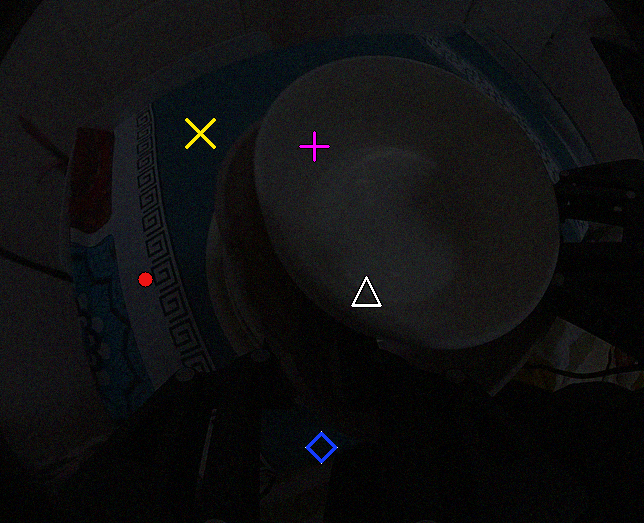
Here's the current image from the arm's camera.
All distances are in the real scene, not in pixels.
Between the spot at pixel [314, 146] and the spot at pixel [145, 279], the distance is 154 mm.
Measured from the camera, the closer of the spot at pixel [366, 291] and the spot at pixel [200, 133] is the spot at pixel [366, 291].
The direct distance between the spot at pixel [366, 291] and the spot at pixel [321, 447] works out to 115 mm.
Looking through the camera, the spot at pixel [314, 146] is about 102 mm away.
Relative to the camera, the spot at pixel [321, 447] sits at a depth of 124 mm.
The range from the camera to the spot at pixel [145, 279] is 151 mm.
